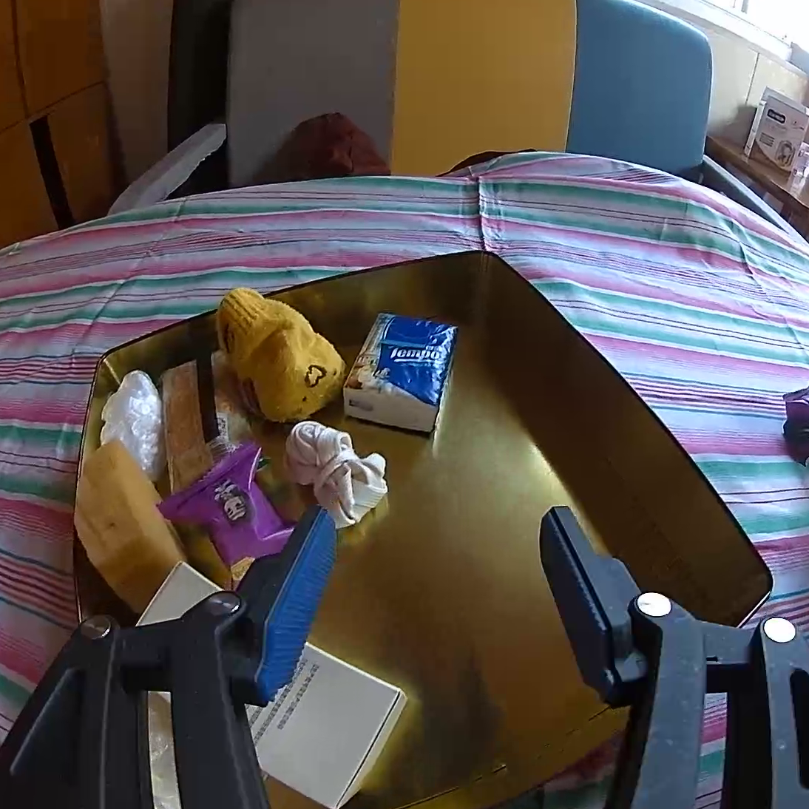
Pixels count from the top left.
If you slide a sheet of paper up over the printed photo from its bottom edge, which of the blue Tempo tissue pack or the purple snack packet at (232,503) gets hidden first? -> the purple snack packet
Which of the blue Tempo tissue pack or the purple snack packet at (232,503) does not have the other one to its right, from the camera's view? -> the blue Tempo tissue pack
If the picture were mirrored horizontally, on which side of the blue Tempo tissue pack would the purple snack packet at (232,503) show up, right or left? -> right
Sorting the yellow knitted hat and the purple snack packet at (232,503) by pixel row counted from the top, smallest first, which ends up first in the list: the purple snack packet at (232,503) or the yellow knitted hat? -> the yellow knitted hat
